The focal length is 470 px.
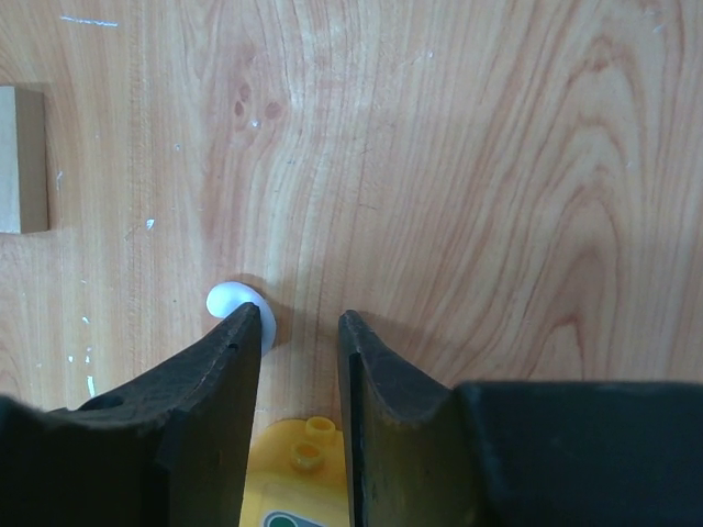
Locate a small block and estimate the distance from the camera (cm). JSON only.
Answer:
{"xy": [3, 159], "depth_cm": 15.2}

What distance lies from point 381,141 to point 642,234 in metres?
0.077

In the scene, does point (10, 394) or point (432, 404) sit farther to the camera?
point (10, 394)

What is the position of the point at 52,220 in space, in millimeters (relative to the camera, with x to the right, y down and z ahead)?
(-111, -16, 166)

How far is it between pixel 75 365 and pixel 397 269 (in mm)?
129

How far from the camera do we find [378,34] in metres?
0.138

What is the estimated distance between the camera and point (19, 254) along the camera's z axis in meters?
0.171

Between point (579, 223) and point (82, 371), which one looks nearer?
point (579, 223)

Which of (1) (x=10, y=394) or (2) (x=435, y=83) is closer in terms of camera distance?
(2) (x=435, y=83)

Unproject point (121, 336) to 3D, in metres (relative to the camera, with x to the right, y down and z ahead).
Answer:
(-0.085, 0.027, 0.168)

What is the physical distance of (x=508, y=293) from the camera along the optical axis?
0.144m

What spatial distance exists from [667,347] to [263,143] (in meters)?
0.133

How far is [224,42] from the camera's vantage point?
0.476 ft

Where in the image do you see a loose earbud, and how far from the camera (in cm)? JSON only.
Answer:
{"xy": [233, 300], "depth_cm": 15.6}

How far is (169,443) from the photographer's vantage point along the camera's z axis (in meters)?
0.061

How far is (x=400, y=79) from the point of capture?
139mm

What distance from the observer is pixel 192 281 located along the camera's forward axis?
160 mm

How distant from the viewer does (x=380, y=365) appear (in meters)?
0.096

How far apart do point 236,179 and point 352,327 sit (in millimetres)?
64
